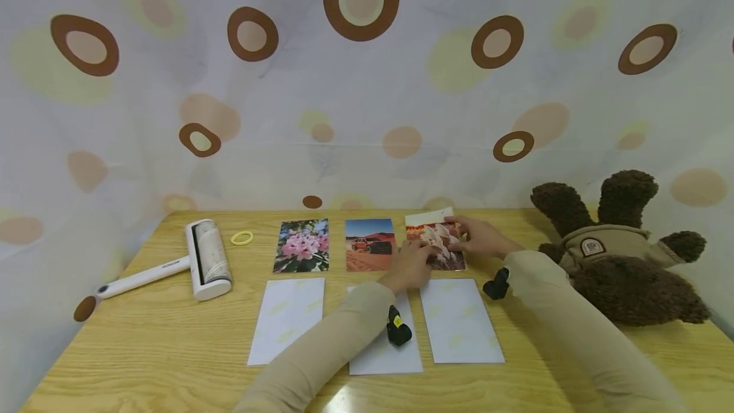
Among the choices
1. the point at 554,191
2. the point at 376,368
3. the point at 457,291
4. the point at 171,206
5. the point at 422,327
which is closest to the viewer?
the point at 376,368

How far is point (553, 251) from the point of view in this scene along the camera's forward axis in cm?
54.0

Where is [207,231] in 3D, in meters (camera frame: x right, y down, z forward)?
(-0.309, 0.053, 0.554)

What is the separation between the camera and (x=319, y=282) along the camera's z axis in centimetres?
51.4

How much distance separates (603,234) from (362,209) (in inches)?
17.79

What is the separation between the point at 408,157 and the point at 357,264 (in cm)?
25.0

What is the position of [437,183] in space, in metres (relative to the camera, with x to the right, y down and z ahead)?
(0.150, -0.054, 0.627)

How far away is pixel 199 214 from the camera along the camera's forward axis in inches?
25.86

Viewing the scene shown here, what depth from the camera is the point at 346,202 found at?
2.188 ft

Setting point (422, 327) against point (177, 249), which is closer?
point (422, 327)

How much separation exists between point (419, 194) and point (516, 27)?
1.160ft

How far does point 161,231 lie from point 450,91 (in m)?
0.645

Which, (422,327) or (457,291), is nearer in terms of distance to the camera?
(422,327)

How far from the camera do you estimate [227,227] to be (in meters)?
0.630

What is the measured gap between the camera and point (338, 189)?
24.95 inches

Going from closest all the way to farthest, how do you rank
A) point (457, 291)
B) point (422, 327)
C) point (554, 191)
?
point (422, 327), point (457, 291), point (554, 191)

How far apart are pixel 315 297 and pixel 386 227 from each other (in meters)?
0.226

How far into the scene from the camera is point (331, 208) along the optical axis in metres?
0.671

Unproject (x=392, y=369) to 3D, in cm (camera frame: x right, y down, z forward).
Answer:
(3.5, 25.1, 40.3)

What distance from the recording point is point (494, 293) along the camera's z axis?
469 millimetres

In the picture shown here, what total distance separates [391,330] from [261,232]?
0.355 metres

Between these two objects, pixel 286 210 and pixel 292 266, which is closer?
pixel 292 266

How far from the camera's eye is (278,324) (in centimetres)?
44.9
